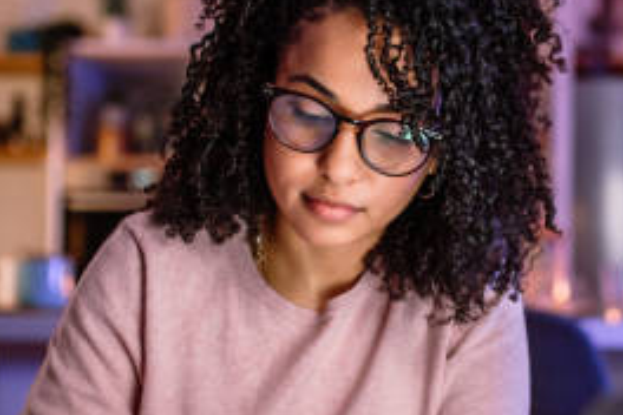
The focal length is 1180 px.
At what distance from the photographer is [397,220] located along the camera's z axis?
138 cm

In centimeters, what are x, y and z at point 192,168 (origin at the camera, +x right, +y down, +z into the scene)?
(-13, -4, 135)

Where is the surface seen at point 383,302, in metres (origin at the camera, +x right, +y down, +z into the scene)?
(0.08, 0.11, 1.31)

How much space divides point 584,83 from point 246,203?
4346mm

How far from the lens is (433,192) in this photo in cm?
136

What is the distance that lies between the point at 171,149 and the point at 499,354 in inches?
19.5

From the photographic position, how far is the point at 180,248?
1.30m

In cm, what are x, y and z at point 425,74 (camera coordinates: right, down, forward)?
(12, -14, 121)

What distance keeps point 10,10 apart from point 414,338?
5.36 metres

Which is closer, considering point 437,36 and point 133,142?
point 437,36

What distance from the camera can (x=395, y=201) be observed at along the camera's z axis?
121 centimetres

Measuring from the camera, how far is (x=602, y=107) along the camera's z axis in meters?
5.40

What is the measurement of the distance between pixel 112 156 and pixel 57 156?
308 mm

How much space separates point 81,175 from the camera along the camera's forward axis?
5591 millimetres

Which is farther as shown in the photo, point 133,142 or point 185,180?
point 133,142

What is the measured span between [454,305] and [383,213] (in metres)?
0.14

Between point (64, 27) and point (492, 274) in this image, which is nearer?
point (492, 274)

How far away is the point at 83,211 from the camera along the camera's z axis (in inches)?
216

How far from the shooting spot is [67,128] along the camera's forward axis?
18.4 ft

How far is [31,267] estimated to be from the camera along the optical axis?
4071 millimetres

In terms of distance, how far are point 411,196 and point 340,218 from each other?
0.43ft
